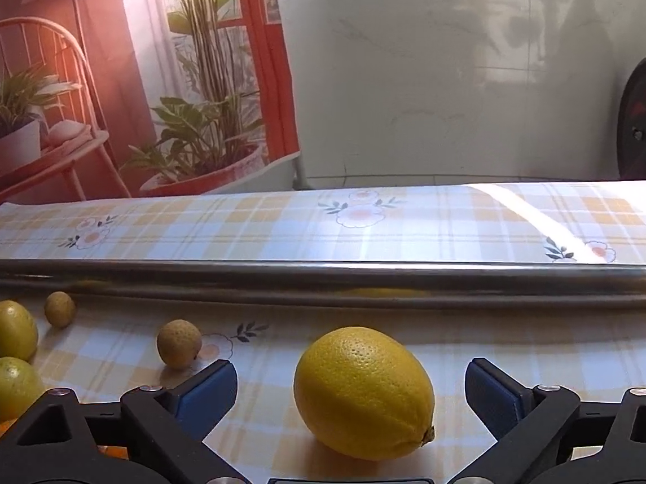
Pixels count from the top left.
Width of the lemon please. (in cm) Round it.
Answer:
6 cm
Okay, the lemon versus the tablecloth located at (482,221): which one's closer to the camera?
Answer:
the lemon
